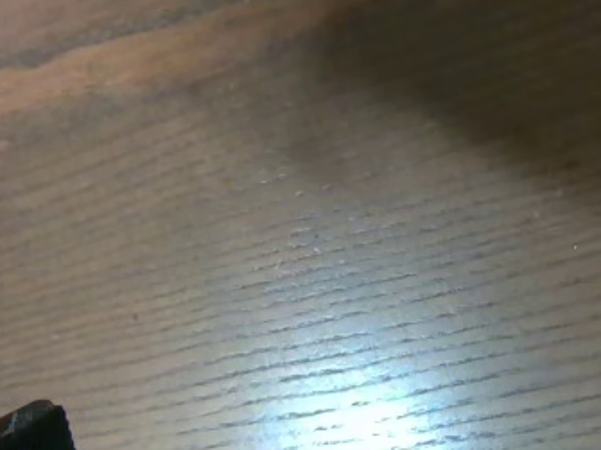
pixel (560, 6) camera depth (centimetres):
14.3
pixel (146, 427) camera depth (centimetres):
19.2
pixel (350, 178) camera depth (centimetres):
16.3
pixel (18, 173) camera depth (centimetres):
19.1
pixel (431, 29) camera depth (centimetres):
15.3
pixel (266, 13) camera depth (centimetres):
16.3
